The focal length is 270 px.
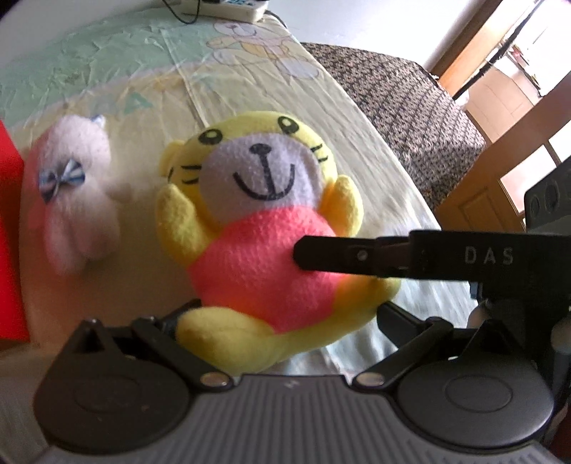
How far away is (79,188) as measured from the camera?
13.7cm

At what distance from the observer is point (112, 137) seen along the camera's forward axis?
0.681 feet

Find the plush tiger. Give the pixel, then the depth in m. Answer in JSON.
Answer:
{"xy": [257, 228], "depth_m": 0.131}

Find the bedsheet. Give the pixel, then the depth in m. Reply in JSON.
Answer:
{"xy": [106, 64], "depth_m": 0.245}

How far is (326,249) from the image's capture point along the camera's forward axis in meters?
0.121

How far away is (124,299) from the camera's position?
0.531ft

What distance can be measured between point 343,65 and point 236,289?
728mm

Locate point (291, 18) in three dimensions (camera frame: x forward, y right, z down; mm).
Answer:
(531, -9, -578)

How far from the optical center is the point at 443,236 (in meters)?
0.080

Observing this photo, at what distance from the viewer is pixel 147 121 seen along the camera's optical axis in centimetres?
22.6

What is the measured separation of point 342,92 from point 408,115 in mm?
383

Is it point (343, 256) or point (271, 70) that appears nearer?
point (343, 256)

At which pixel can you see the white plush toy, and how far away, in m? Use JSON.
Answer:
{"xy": [78, 192], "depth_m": 0.137}

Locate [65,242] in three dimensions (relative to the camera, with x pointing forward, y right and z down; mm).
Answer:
(130, -155, 4)

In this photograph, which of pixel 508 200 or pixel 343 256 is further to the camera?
pixel 508 200

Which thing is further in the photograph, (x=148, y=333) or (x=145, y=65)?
(x=145, y=65)

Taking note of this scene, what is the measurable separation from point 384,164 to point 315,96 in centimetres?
12.8

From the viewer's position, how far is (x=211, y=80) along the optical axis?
0.900 feet

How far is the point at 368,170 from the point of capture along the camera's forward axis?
0.926ft

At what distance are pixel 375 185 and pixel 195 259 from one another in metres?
0.211
